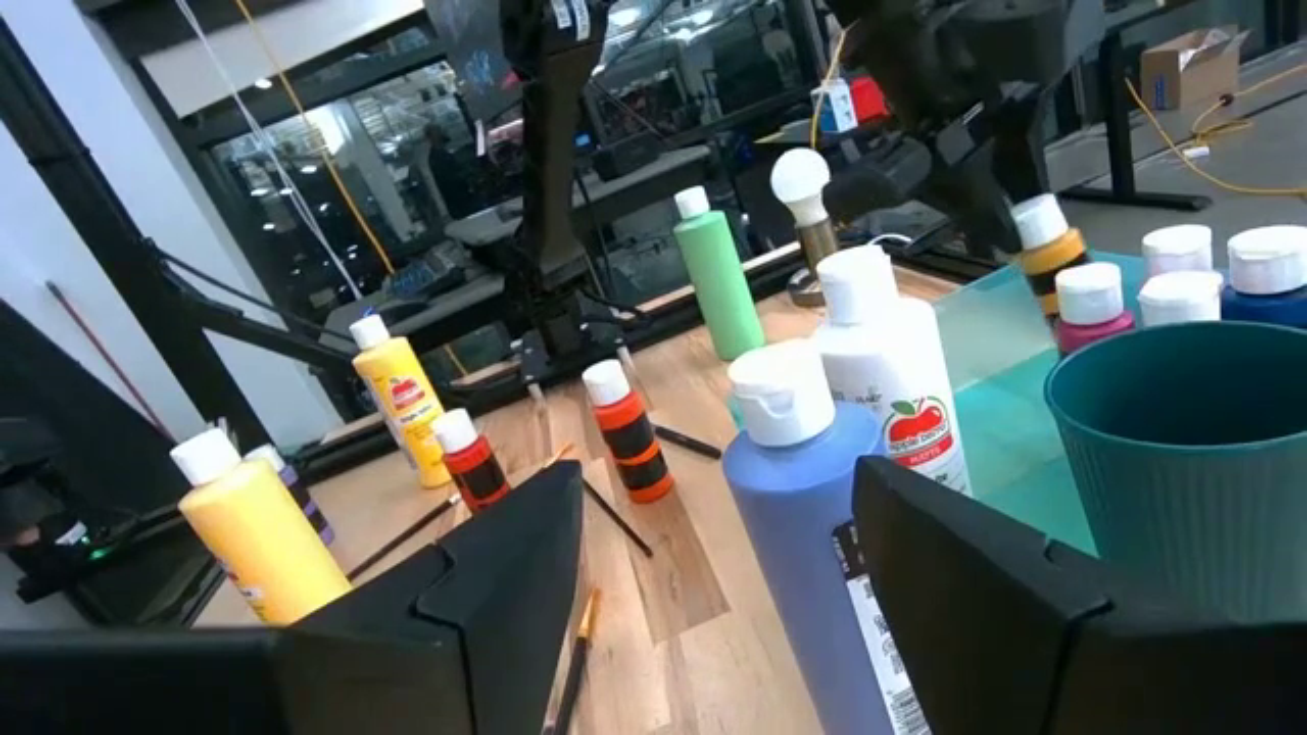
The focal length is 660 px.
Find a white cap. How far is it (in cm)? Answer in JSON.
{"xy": [779, 376], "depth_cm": 18.9}
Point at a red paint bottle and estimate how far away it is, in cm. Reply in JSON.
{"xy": [470, 456], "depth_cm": 46.5}
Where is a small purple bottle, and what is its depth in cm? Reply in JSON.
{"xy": [801, 446], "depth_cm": 19.3}
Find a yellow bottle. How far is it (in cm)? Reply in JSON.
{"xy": [241, 513], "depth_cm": 36.8}
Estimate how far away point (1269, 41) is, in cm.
361.7
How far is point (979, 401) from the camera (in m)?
0.432
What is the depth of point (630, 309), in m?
0.855
